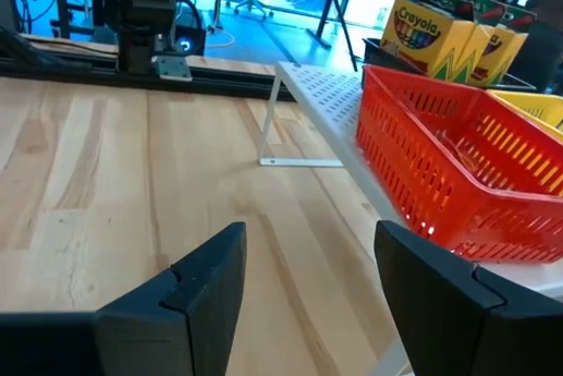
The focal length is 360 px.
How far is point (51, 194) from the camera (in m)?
0.344
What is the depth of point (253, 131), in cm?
54.3
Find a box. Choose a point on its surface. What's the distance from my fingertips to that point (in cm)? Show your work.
Where the fingertips would meet: pixel (320, 242), depth ≈ 10.9 cm
Box: pixel (436, 40), depth ≈ 29.5 cm
Ahead = object depth − fingertip depth = 29.5 − 10.9 = 18.6 cm
Right of the fingertips ≈ 11.5 cm
Down from the fingertips ≈ -13.6 cm
Distance = √(ahead² + right² + down²) = √(18.6² + 11.5² + (-13.6)²) = 25.8 cm
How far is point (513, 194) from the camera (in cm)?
14.9
